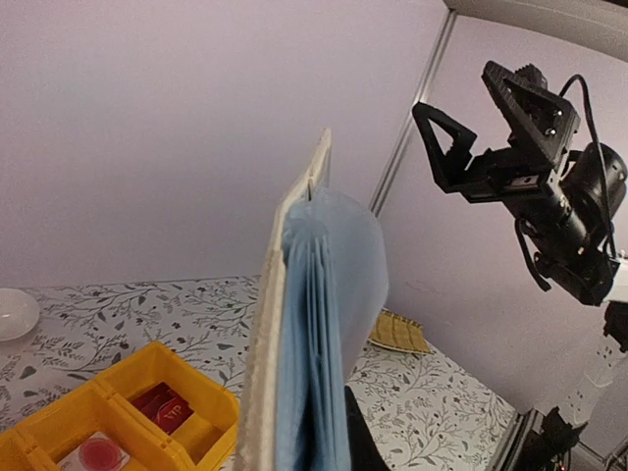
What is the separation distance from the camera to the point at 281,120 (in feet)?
2.269

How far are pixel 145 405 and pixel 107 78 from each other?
49.2cm

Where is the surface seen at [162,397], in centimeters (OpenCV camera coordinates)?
(-20.9, 23.5, 39.9)

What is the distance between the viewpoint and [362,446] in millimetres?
56

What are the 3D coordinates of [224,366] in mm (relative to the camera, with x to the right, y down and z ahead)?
(-149, 233, 531)

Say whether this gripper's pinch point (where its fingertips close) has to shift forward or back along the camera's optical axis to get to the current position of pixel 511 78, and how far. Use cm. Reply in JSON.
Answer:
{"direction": "forward", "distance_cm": 9.0}

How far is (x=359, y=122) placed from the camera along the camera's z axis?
0.846 meters

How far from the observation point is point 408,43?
0.816 m

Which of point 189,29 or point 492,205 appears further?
point 492,205

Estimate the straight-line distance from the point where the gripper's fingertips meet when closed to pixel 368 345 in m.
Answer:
0.702

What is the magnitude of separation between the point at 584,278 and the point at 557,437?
0.450 metres

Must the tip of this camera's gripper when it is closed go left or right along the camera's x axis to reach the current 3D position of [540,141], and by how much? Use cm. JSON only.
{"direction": "right", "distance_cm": 14.8}

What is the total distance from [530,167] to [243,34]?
0.538 meters

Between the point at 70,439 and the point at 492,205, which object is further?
the point at 492,205

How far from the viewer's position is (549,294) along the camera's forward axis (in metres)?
0.684

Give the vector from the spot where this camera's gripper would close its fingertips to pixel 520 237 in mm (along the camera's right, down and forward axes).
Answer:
(197, -45, 178)

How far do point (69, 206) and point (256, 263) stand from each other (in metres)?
0.485

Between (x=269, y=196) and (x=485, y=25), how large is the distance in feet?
2.688

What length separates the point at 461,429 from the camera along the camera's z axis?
0.552m

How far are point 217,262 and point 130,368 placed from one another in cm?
40.7

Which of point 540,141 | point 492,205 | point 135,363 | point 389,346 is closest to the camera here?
point 540,141

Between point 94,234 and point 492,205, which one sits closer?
point 94,234

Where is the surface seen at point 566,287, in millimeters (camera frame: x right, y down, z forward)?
(266, 59, 274)

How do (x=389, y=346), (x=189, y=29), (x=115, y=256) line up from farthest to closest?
(x=389, y=346), (x=115, y=256), (x=189, y=29)

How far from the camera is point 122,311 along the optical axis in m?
0.544

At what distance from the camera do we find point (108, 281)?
59.0cm

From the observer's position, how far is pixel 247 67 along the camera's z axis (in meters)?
0.580
